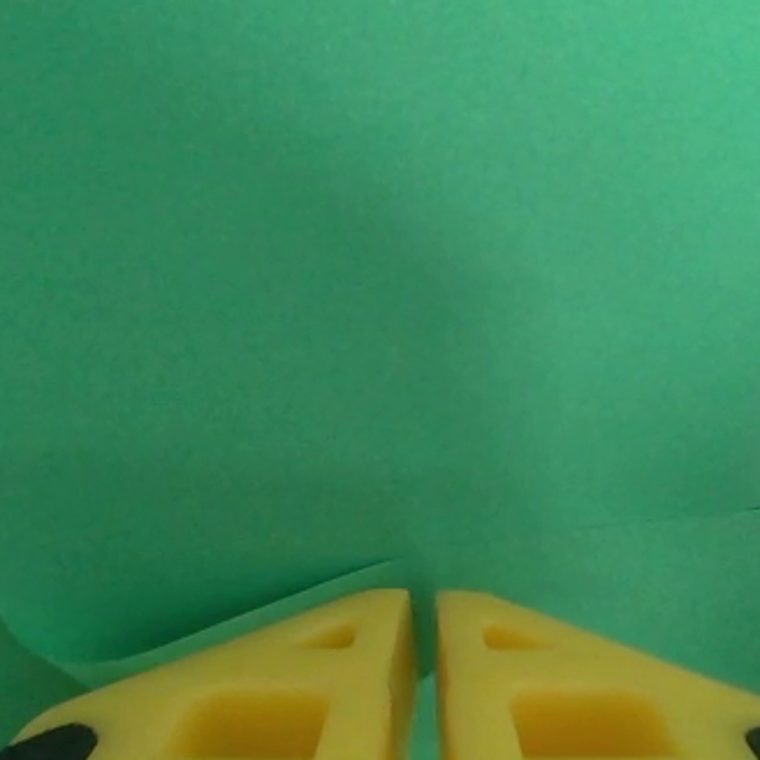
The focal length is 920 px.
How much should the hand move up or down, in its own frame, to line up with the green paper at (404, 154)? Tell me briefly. Go 4.9 centimetres up.
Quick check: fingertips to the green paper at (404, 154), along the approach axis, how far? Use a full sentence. The along-axis distance from the fingertips to the green paper at (404, 154) works out to 0.7 centimetres.
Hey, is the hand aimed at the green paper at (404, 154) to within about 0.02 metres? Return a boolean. False
